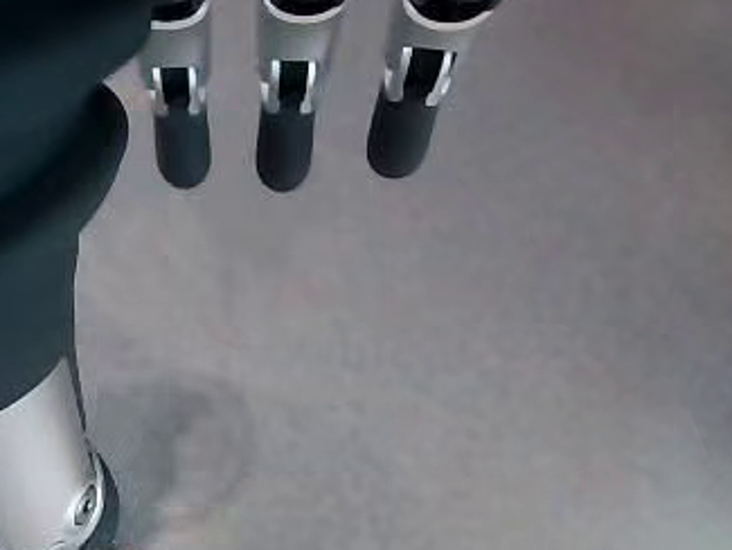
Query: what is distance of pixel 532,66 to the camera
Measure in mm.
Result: About 762mm
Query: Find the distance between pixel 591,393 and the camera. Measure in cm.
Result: About 64.1cm
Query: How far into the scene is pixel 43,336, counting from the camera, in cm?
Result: About 9.9cm
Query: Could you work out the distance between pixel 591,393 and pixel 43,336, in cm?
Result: About 59.5cm
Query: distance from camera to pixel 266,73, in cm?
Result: About 17.1cm
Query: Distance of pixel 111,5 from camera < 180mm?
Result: Yep
